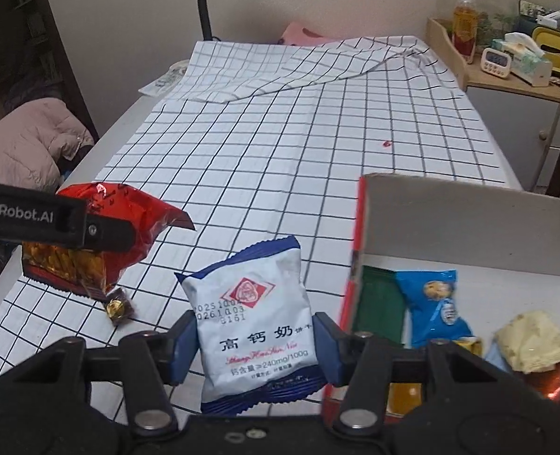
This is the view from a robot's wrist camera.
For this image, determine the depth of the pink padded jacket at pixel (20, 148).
85.0 centimeters
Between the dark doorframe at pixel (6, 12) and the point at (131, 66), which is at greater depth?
the dark doorframe at pixel (6, 12)
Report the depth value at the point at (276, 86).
72.1 centimeters
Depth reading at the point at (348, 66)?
75.8 centimeters
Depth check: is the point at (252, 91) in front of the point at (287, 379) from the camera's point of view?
nope
